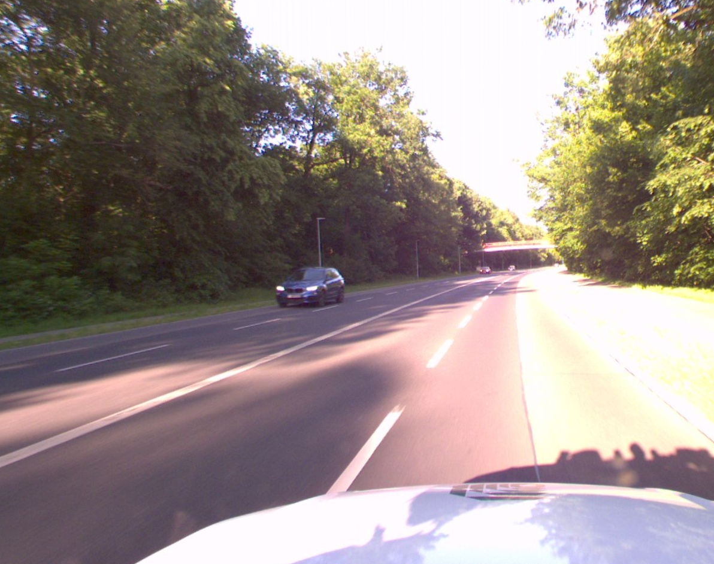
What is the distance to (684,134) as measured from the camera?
56.0 feet

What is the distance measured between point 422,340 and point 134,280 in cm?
1834

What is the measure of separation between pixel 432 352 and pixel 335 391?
326 cm

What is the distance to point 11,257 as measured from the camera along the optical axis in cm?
2335

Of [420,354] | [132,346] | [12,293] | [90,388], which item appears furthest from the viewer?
[12,293]

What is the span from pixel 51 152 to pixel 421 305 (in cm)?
1534

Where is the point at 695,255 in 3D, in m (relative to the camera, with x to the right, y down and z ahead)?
(13.76, -1.02, 21.33)

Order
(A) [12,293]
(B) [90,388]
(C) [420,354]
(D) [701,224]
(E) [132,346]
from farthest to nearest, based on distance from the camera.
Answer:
(A) [12,293] → (D) [701,224] → (E) [132,346] → (C) [420,354] → (B) [90,388]

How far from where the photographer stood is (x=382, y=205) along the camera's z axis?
47252mm

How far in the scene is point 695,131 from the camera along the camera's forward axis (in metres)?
18.8

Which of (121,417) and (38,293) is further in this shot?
(38,293)

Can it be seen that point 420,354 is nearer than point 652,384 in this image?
No

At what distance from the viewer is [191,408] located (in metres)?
7.17

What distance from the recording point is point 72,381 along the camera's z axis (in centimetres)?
950

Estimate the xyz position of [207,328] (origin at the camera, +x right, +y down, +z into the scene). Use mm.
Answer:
(-3734, 1192, 16771)

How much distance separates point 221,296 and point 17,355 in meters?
19.8

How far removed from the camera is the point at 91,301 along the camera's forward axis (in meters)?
23.3

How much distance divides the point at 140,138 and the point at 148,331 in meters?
11.2

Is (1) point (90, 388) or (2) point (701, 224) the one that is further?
(2) point (701, 224)

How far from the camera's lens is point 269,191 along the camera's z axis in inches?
1254

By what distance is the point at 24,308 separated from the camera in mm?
21832

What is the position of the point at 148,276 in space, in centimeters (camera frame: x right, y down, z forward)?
(-914, -29, 2964)

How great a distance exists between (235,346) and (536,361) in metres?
6.38
